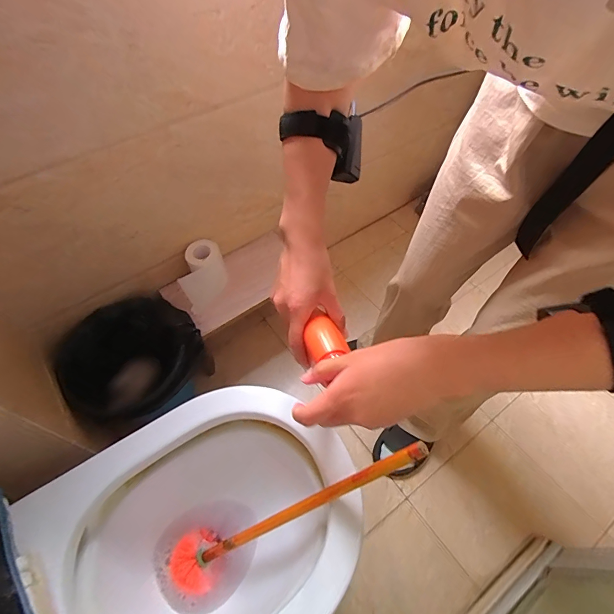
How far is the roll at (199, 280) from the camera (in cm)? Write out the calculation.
Edges: (199, 239), (199, 313)
Real size ≈ 17.7 cm
Size in pixels = 313 - 239 = 74 px
Focal length ≈ 370 px
Distance = focal length · real size / size in pixels = 370 · 17.7 / 74 = 88.5 cm
